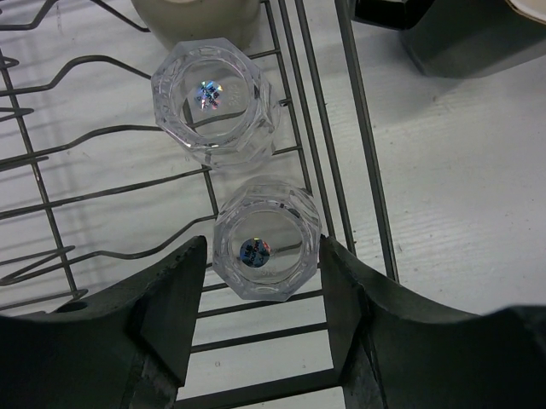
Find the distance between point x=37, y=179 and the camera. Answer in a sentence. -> From the viewpoint of this photo, point x=37, y=179 is 23.8 cm away.
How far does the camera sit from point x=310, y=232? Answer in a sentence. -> Point x=310, y=232 lies at roughly 14.2 cm from the camera.
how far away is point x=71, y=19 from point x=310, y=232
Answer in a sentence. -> Measured in 3D, the distance from point x=310, y=232 to point x=71, y=19 is 22.5 cm.
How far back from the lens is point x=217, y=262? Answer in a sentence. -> From the viewpoint of this photo, point x=217, y=262 is 14.3 cm away.
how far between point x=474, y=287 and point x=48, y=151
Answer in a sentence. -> Point x=48, y=151 lies at a distance from point x=474, y=287 of about 32.1 cm.
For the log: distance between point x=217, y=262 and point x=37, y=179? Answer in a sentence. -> From point x=217, y=262 to point x=37, y=179 it is 18.2 cm.
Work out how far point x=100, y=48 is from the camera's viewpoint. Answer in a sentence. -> Measured from the camera, point x=100, y=48 is 22.7 cm away.
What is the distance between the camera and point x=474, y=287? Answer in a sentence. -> The distance from the camera to point x=474, y=287 comes out to 23.6 cm.
